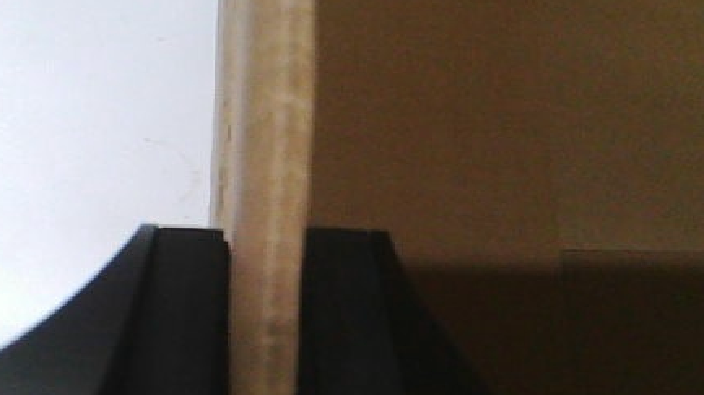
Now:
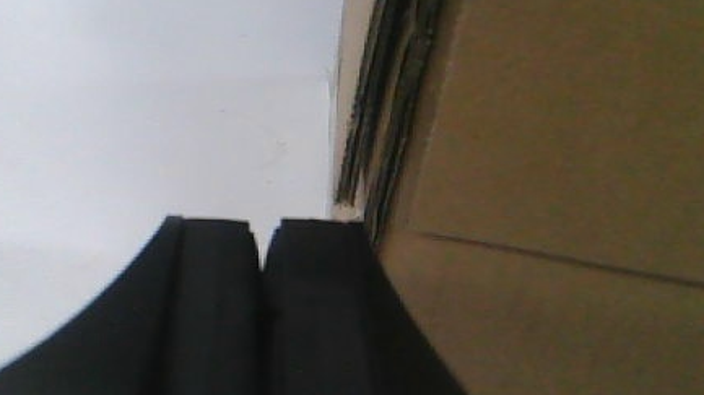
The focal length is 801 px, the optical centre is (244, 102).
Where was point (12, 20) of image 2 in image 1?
out of view
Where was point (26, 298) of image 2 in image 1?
hidden
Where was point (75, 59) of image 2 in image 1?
[20, 98]
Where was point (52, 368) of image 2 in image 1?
on the gripper
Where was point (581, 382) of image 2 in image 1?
out of view
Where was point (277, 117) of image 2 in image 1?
[196, 147]
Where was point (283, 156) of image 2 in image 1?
[202, 192]
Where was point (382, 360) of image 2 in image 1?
on the gripper
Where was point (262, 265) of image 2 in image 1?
on the gripper
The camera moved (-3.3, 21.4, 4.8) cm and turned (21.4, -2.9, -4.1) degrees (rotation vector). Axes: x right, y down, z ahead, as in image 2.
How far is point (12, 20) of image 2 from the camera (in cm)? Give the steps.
Match in image 1: out of view, so can't triangulate
Depth ≈ 50.3 cm
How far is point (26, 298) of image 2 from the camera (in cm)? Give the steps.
Match in image 1: hidden, so can't triangulate
Depth ≈ 31.8 cm
